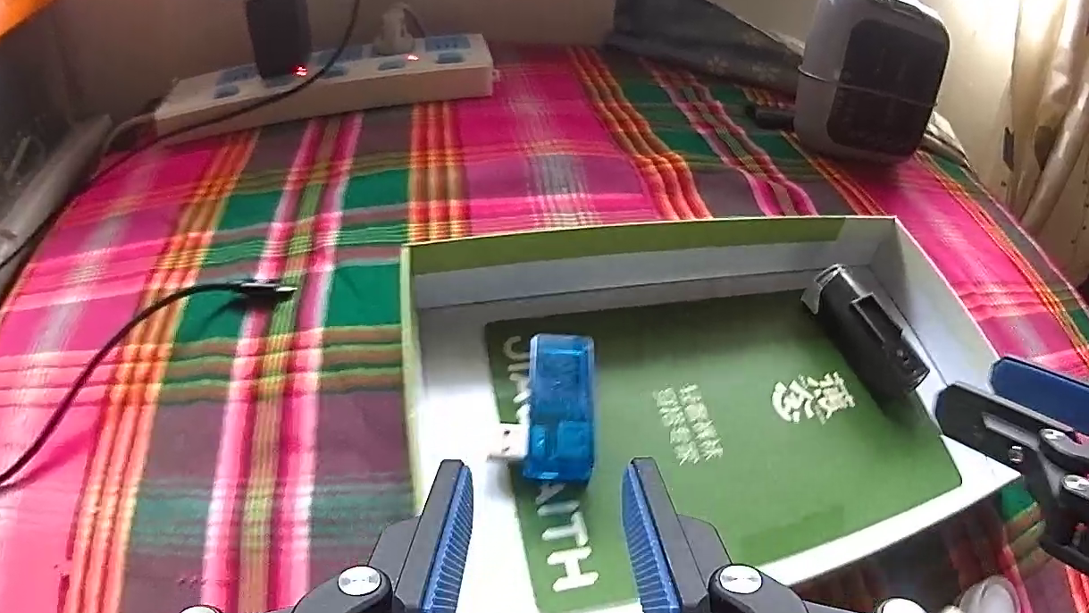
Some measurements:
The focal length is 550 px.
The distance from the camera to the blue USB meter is 19 centimetres.
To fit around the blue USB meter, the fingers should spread 2 centimetres.
